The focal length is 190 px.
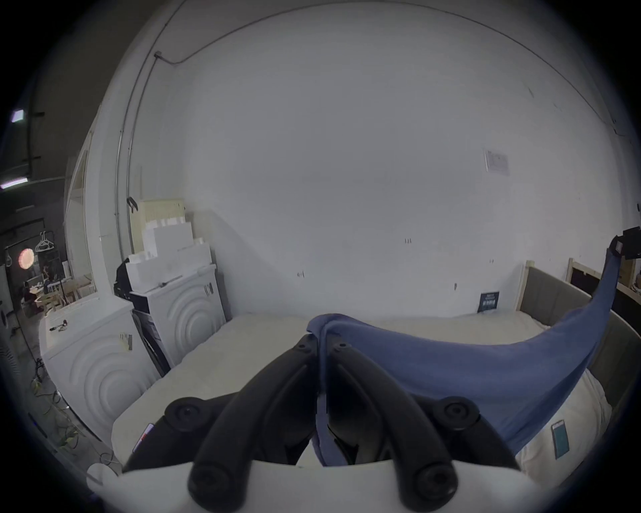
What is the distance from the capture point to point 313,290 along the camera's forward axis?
1184mm

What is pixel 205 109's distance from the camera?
41.35 inches

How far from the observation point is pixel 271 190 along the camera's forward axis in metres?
1.104

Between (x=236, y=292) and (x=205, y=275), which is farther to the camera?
(x=236, y=292)

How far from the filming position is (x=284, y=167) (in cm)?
105.5

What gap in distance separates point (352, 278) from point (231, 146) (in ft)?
3.983

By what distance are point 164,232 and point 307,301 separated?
0.967m

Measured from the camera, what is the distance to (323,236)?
1100mm

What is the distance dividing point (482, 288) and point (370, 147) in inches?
44.63

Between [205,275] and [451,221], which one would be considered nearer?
[451,221]

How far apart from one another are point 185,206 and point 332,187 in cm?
121.2

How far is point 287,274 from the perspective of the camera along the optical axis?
3.937 ft

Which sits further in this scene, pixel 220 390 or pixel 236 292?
pixel 236 292

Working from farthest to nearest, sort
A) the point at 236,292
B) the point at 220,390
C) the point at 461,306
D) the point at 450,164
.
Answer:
1. the point at 236,292
2. the point at 461,306
3. the point at 450,164
4. the point at 220,390

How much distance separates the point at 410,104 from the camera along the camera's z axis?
805 millimetres

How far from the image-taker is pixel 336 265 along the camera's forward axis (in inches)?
44.09

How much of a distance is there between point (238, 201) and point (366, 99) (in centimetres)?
104.4

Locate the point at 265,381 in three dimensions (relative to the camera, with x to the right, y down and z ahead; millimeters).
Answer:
(-22, 49, 63)

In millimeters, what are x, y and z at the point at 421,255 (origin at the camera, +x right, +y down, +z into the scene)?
(580, -12, 999)

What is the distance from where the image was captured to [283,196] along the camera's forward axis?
1.098 m

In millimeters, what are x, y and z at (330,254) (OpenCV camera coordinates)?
(58, -18, 1113)

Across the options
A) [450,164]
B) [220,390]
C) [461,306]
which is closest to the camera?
[220,390]

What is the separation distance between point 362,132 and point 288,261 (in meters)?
0.900
